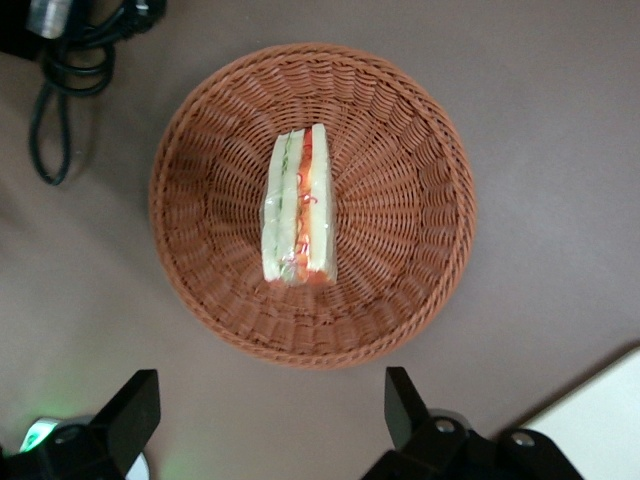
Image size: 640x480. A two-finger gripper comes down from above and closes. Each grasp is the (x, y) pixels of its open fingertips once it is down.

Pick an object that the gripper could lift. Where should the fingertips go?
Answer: [[248, 232], [344, 229]]

